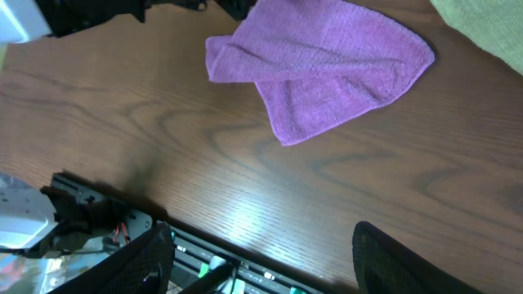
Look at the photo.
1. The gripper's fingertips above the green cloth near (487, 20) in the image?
No.
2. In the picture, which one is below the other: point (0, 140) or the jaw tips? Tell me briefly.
In the picture, the jaw tips are below point (0, 140).
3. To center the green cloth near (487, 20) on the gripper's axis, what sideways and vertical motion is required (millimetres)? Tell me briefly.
Move 269mm to the right and 78mm up.
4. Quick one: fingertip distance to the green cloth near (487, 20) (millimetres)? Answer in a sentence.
The separation between the fingertips and the green cloth near (487, 20) measures 393mm.
